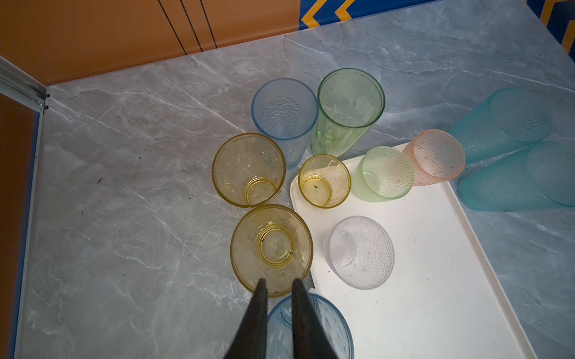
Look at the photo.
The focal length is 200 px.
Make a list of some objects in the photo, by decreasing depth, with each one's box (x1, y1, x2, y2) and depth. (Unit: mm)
- yellow glass cup: [298, 154, 351, 209], 352 mm
- white tray: [290, 176, 536, 359], 308 mm
- clear blue cup: [448, 88, 551, 164], 269 mm

